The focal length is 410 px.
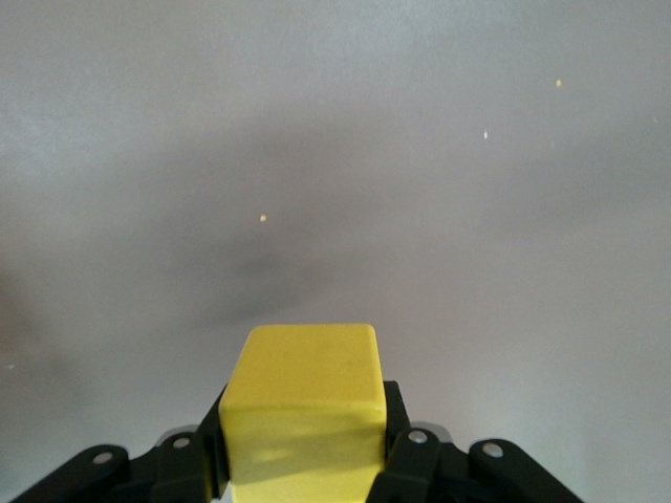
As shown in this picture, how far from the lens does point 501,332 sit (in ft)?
1.23

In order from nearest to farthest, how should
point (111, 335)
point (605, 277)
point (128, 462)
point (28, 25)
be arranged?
1. point (128, 462)
2. point (28, 25)
3. point (605, 277)
4. point (111, 335)

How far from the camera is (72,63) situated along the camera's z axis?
288mm

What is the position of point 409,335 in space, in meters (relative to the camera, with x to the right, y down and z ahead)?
(0.066, 0.077, 0.377)

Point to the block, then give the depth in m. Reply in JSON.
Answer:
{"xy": [305, 403], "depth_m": 0.118}

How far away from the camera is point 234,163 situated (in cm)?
31.5

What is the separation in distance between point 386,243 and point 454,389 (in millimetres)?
173

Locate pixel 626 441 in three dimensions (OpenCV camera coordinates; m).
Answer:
(0.306, 0.200, 0.427)

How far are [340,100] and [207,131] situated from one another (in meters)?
0.10

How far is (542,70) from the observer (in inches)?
11.19

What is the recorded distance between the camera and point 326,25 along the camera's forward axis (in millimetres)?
276

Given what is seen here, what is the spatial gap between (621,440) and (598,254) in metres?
0.23

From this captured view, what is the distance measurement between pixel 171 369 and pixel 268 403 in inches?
12.80

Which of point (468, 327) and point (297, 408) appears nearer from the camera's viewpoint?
point (297, 408)

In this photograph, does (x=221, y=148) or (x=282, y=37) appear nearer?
(x=282, y=37)

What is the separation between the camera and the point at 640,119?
296 mm

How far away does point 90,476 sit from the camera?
0.10 metres

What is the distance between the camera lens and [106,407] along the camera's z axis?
0.42m
